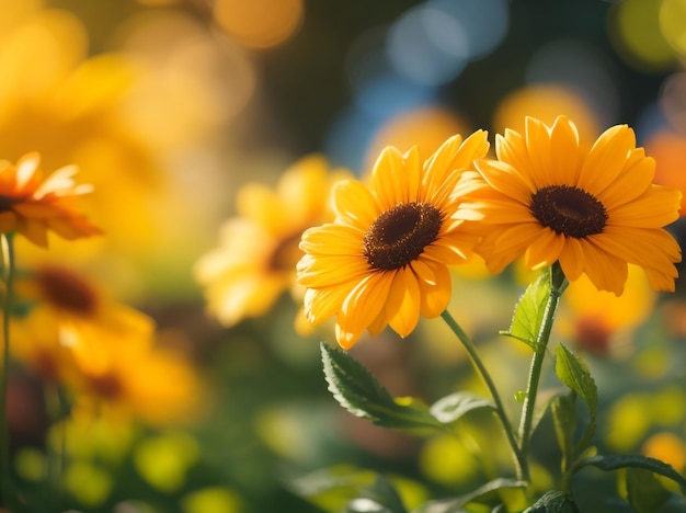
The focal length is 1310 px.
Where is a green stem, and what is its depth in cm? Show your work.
Position in the image: (539, 358)
Opposite edges: (522, 453), (557, 262)
Size in pixels = √((557 − 522)² + (453 − 262)²) = 194 px
Physical size ≈ 7.4 cm
Depth = focal length × physical size ÷ size in pixels = 1310 × 7.4 ÷ 194 = 50.0 cm
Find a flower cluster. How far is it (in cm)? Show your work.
Position in the image: (488, 221)
Opposite edges: (297, 268), (678, 192)
Size in pixels = √((678 − 297)² + (268 − 192)²) = 389 px
Physical size ≈ 15.1 cm
Depth = focal length × physical size ÷ size in pixels = 1310 × 15.1 ÷ 389 = 50.9 cm
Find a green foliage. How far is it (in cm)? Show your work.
Position in the image: (370, 395)
Opposite edges: (321, 356), (441, 428)
Size in pixels = √((441 − 321)² + (428 − 356)²) = 140 px
Physical size ≈ 5.5 cm
Depth = focal length × physical size ÷ size in pixels = 1310 × 5.5 ÷ 140 = 51.5 cm
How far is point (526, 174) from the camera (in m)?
0.510
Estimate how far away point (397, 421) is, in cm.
52.1
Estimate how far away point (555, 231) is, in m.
0.492
